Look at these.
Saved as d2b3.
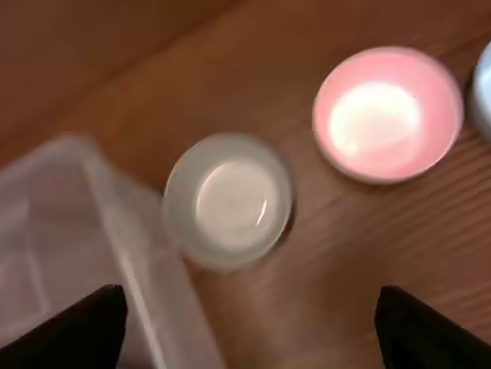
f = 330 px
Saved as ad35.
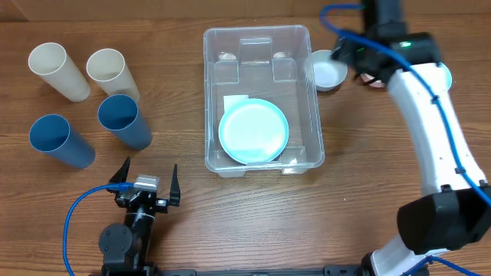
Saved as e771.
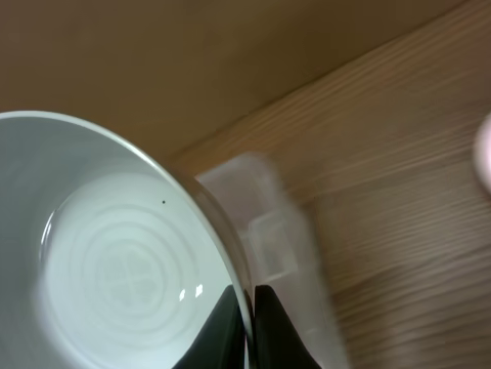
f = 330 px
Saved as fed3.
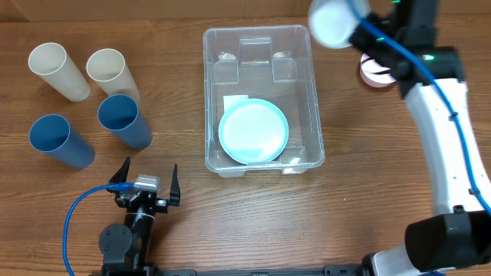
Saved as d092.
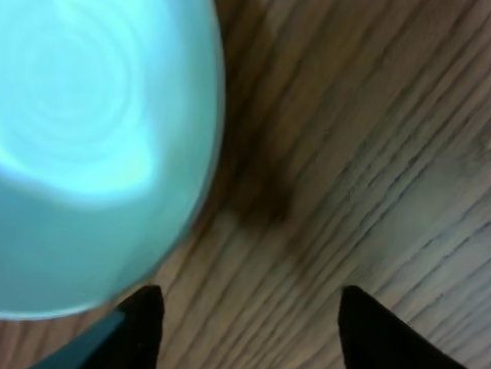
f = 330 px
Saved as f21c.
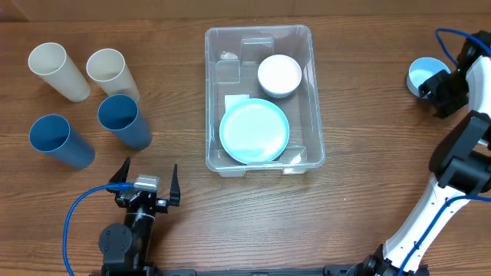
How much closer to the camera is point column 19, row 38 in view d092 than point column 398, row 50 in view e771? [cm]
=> 28.9 centimeters.
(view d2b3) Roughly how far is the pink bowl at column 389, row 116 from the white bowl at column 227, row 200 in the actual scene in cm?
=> Approx. 18.0 centimeters.
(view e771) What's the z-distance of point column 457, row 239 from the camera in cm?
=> Approx. 31.6 centimeters.
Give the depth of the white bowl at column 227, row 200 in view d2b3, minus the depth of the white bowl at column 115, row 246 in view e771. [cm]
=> 21.9 centimeters.
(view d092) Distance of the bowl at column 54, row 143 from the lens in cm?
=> Approx. 12.1 centimeters.
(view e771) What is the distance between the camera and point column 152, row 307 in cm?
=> Approx. 12.7 centimeters.
